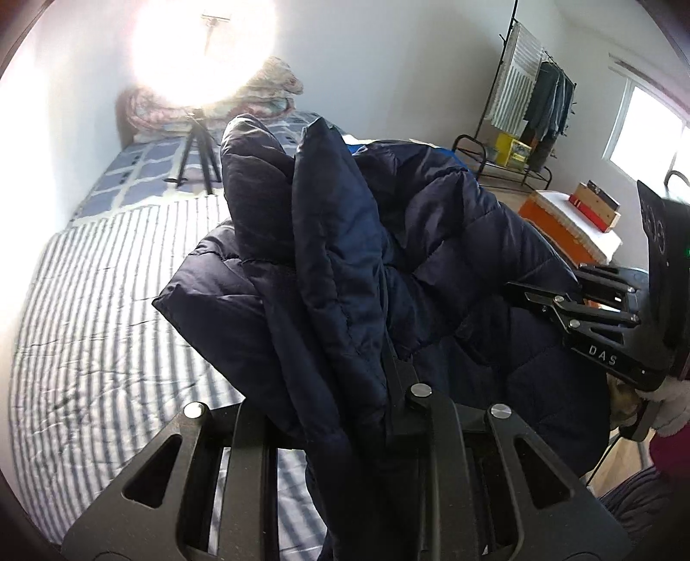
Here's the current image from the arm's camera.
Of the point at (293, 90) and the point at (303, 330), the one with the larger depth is the point at (293, 90).
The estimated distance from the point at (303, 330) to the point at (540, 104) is 2.53 m.
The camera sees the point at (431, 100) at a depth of 1.49 m.
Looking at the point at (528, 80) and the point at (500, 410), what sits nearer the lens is the point at (500, 410).
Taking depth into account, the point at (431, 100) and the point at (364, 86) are 0.52 m apart.
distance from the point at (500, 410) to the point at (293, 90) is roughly 1.21 m
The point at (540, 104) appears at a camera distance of 1.40 m.
